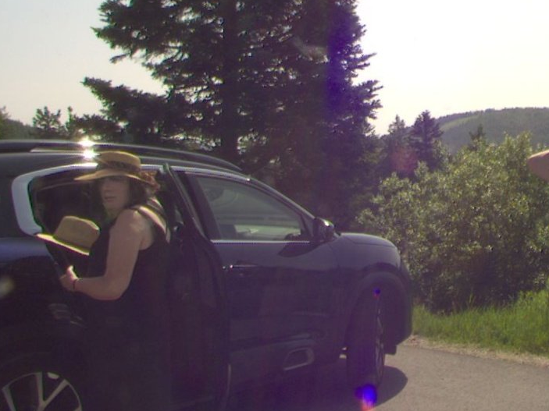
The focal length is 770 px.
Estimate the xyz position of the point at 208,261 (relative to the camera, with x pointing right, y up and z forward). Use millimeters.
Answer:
(-290, -244, 3583)

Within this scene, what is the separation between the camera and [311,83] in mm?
13871

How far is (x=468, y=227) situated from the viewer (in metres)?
20.1

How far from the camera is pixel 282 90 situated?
46.1 feet

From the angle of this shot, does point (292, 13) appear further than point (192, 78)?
No

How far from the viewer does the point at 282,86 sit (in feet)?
46.0

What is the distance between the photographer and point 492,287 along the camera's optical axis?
65.8ft

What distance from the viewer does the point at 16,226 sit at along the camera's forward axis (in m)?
3.72

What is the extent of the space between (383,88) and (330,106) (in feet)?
5.49

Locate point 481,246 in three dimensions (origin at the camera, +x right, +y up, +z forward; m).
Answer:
(5.28, -1.03, 19.09)

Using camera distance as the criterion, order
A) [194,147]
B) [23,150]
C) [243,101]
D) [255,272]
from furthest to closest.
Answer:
[194,147] → [243,101] → [255,272] → [23,150]

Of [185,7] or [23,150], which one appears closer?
[23,150]

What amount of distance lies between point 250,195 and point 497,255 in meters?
16.3

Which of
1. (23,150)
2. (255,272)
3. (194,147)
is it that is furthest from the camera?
(194,147)

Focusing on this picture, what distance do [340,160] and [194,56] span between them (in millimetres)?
3252

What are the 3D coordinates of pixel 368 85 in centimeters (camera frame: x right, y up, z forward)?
(184, 225, 1471)

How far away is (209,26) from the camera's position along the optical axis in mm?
14340

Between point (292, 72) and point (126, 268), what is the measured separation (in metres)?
11.6

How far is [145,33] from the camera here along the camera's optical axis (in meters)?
15.0

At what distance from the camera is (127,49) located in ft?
55.7

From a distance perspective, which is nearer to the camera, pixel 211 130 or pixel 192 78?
pixel 211 130

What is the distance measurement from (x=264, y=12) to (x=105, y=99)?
3.86 meters

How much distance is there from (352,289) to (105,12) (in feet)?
41.1
